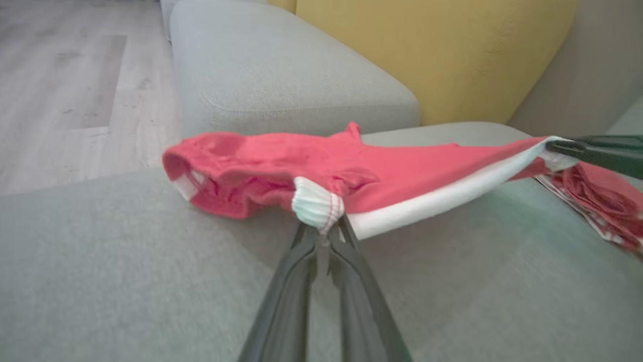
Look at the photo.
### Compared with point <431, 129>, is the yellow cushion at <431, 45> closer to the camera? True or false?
false

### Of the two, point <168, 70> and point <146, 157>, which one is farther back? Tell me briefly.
Between point <146, 157> and point <168, 70>, the one that lies farther from the camera is point <168, 70>.

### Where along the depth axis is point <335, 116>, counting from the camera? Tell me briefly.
Relative to the camera, point <335, 116> sits at a depth of 0.523 m.

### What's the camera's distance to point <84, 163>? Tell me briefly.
Along the camera's viewing axis, point <84, 163> is 0.709 m out.

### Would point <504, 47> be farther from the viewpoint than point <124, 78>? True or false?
false

